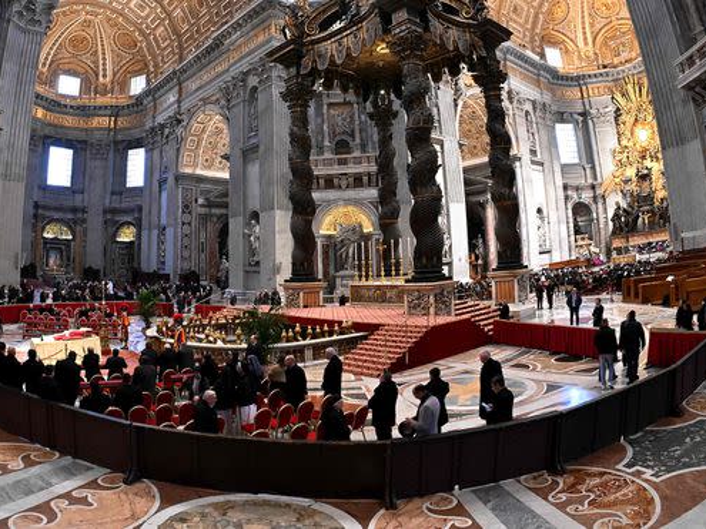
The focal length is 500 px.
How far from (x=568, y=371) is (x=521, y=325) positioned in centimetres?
224

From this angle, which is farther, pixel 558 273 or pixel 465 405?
pixel 558 273

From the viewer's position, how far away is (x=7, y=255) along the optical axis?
19.8 metres

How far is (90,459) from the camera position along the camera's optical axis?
473cm

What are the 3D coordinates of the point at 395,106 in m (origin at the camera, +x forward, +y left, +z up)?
(24.56, -2.06, 7.69)

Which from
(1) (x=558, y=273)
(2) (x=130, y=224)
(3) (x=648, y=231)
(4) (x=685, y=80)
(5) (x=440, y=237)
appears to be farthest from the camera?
(2) (x=130, y=224)

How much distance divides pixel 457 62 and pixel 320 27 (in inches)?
151

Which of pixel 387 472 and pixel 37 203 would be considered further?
pixel 37 203

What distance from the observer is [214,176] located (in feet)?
102

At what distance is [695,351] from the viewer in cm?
600

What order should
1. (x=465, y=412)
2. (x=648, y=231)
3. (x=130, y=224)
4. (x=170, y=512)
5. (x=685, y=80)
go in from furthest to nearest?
1. (x=130, y=224)
2. (x=648, y=231)
3. (x=685, y=80)
4. (x=465, y=412)
5. (x=170, y=512)

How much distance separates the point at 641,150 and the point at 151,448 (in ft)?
108

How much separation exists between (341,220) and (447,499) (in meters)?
20.3

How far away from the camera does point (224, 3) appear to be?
27796 millimetres

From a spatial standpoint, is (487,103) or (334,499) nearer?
(334,499)

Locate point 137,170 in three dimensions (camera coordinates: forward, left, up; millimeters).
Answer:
(34653, 15016, 6551)

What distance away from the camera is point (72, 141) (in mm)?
33930

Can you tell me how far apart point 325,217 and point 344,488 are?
791 inches

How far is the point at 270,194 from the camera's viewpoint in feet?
74.0

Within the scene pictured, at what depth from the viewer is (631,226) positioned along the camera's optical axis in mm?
29580

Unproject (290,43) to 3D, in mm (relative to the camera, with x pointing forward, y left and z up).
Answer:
(13307, 1672, 5855)

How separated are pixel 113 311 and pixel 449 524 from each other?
1741cm

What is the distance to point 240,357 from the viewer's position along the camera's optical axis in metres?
9.72
